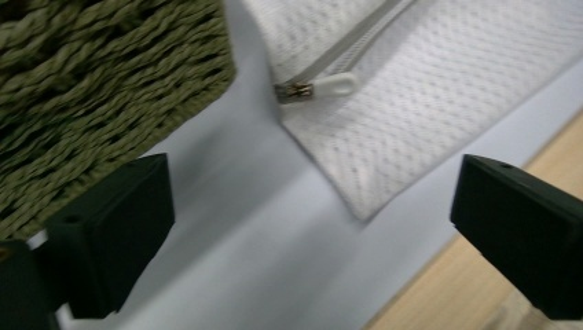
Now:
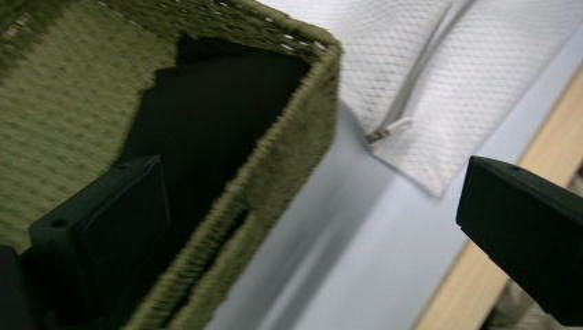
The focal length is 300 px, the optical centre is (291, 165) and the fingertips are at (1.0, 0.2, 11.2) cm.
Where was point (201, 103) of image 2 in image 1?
out of view
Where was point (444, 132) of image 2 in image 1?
[404, 120]
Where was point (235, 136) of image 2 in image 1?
out of view
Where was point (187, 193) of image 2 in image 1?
out of view
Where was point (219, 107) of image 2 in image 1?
out of view
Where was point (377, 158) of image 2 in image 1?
[288, 132]
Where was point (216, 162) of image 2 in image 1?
out of view
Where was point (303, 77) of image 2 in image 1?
out of view
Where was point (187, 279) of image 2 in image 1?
out of view
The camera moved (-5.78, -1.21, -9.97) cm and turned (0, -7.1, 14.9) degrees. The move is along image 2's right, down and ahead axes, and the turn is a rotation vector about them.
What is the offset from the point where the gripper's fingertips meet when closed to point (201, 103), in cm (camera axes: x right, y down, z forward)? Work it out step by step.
Same point in image 1: out of view, so can't triangulate
Estimated depth ≈ 16.8 cm
Right of the camera = (x − centre x) × depth / focal length = (201 − 291) × 16.8 / 300 = -5.0 cm
Down from the camera = (y − centre y) × depth / focal length = (103 − 165) × 16.8 / 300 = -3.5 cm
Offset = (right, down, depth) − fingertips = (-5.0, -3.5, 16.8) − (1.0, 0.2, 11.2) = (-6.0, -3.7, 5.6) cm
If I closed now, would that point be between the fingertips? no
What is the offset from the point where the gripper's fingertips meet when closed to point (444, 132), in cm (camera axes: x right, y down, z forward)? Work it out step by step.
Same point in image 1: (404, 120)
Lens distortion: small
Corrected for the turn = (404, 120) rotated by (0, 7.1, -14.9) degrees = (432, 84)
Disparity in y = 84 − 132 = -48 px
Pixels from centre = 84 − 165 = -81 px
Depth = (focal length × move down − pixels from centre × move ahead) / disparity = (300 × (-1.21) − (-81) × (-9.97)) / (-48) = (-363 − 807.57) / (-48) = -1170.57 / (-48) = 24.4 cm
Right of the camera ≈ 12.6 cm
Down from the camera ≈ -2.7 cm
Offset = (right, down, depth) − fingertips = (12.6, -2.7, 24.4) − (1.0, 0.2, 11.2) = (11.6, -2.9, 13.2) cm
If I closed now, would that point be between the fingertips? no
